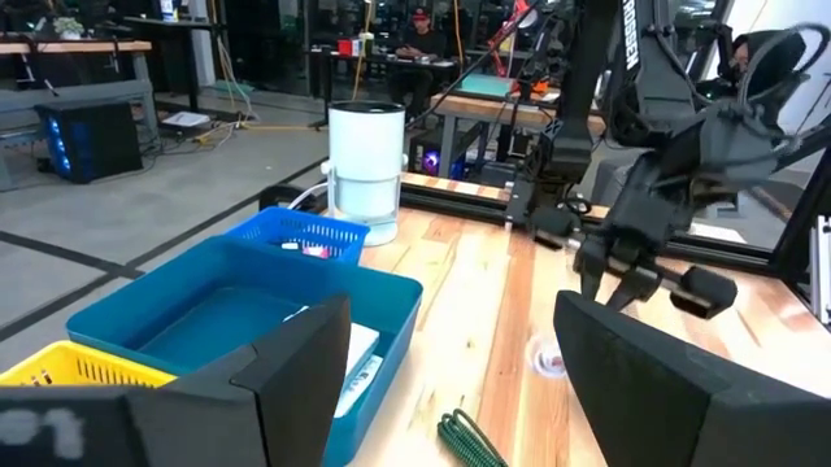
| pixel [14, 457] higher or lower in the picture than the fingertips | lower |
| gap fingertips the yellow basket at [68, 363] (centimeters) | 35.4 |
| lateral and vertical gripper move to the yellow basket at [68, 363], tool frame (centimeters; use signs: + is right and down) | [-27.7, 14.3] |
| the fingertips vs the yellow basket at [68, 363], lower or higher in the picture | higher |
